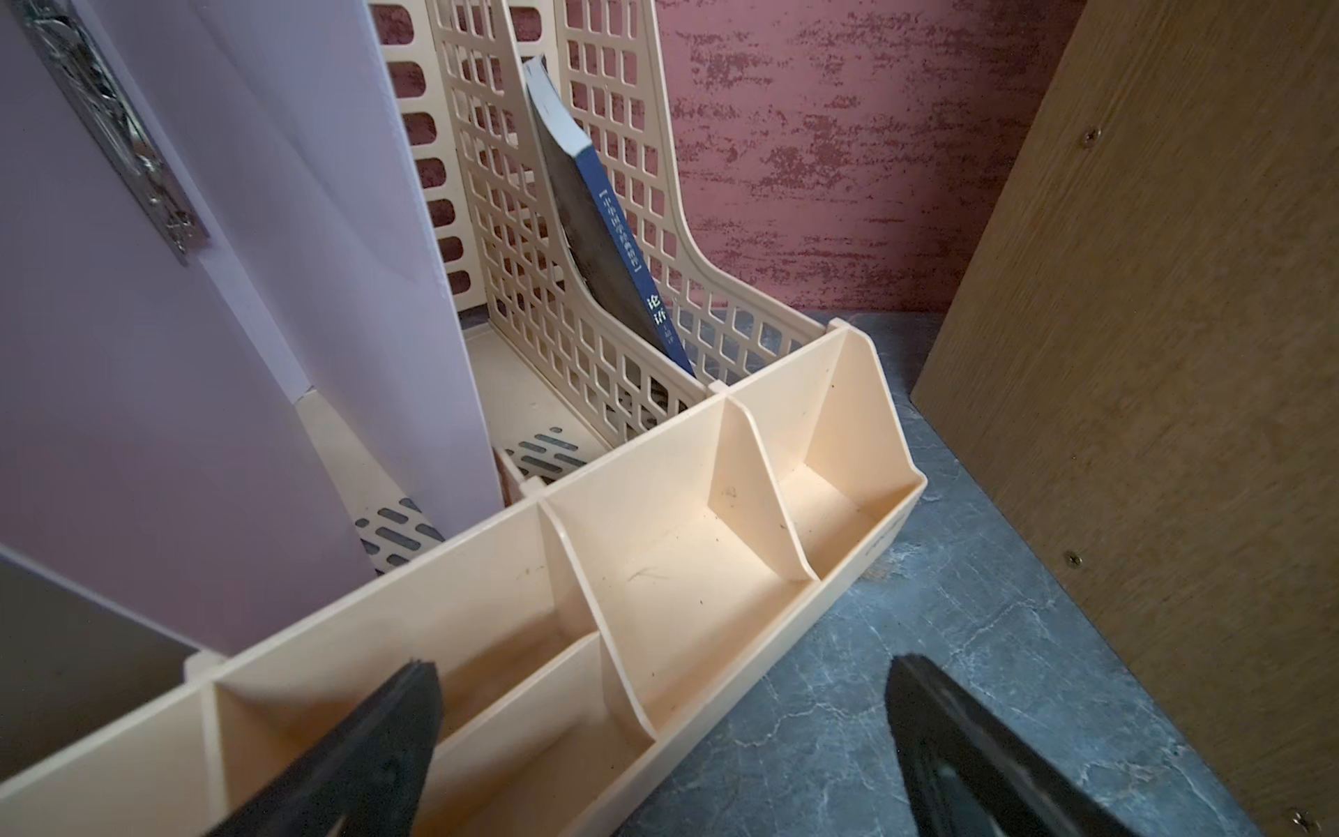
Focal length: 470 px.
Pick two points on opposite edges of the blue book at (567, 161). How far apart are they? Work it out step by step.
True size ~ 13.4 cm
Opposite edges: (525, 64), (644, 339)
Size in pixels = sqrt((644 - 525)**2 + (339 - 64)**2) = 300 px
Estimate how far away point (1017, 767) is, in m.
0.064
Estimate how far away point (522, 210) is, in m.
0.266
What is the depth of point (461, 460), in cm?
16.4
